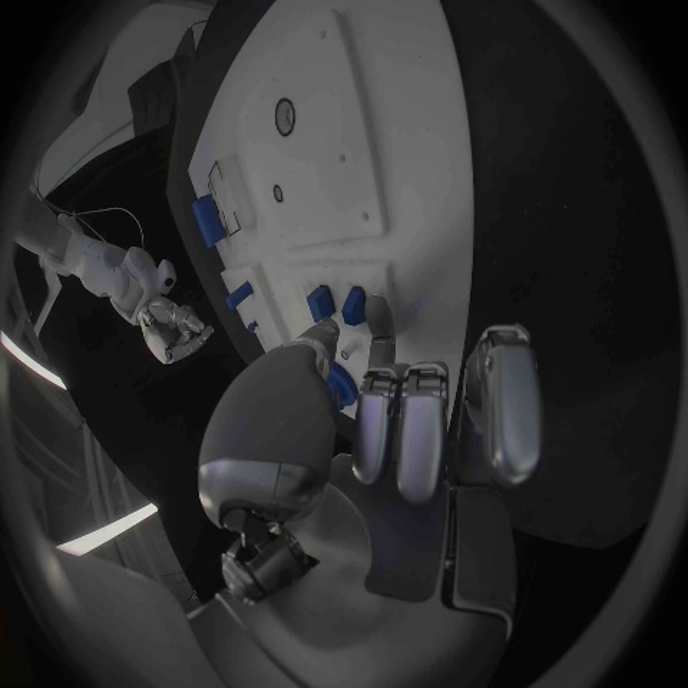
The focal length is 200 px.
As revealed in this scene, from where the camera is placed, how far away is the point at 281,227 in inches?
5.89

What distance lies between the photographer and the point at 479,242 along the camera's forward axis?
0.274 feet

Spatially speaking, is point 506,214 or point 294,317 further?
point 294,317

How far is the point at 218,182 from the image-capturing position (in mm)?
154

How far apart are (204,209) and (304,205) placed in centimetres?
19.3

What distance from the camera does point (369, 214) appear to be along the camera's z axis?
0.100 metres

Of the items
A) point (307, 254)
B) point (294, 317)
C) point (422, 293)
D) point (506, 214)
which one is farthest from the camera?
point (294, 317)

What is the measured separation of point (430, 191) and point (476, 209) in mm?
25

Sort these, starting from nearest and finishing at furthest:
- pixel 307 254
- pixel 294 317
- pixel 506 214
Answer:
pixel 506 214 → pixel 307 254 → pixel 294 317

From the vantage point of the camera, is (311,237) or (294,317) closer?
(311,237)

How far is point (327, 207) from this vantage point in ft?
0.370

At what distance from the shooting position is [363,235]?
11.0 cm

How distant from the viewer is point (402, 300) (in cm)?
12.7

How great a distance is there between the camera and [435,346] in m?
0.129

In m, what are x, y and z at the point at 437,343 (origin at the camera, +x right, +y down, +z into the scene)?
(0.064, -0.001, 0.126)

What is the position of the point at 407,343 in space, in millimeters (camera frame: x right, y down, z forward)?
(47, -1, 143)

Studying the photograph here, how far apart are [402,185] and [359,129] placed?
3.2 centimetres

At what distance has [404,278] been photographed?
117mm

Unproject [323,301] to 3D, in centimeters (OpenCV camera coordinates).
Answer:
(-1.8, -2.8, 15.2)

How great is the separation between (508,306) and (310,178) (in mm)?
139

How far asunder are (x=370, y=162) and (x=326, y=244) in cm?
6.6

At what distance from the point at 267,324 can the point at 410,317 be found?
0.206m

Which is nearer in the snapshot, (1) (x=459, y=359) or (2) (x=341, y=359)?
(1) (x=459, y=359)
